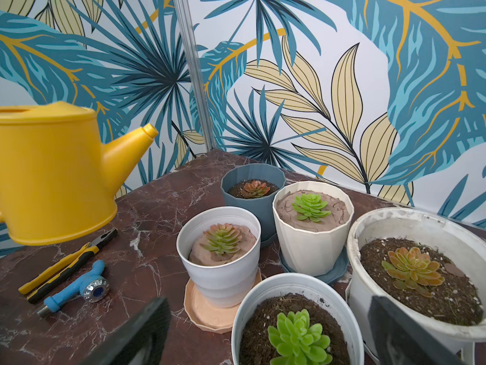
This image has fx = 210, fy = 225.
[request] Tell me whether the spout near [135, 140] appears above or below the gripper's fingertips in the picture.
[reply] above
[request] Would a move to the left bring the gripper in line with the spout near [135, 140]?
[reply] yes
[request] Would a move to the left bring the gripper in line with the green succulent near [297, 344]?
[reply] no
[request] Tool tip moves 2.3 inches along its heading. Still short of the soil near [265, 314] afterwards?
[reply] yes
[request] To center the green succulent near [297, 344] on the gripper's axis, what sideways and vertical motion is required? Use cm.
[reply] right 2.8 centimetres; down 13.2 centimetres
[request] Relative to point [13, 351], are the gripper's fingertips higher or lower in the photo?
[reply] higher
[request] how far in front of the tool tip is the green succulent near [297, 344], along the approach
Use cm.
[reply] 5.8 centimetres
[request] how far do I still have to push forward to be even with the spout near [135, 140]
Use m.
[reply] 0.185 metres
